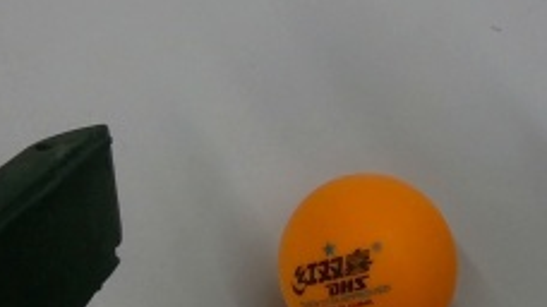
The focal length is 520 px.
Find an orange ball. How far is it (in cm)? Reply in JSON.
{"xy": [365, 257], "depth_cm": 10.0}
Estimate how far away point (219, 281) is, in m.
0.133
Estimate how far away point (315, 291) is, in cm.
10.3
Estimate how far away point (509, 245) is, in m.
0.143
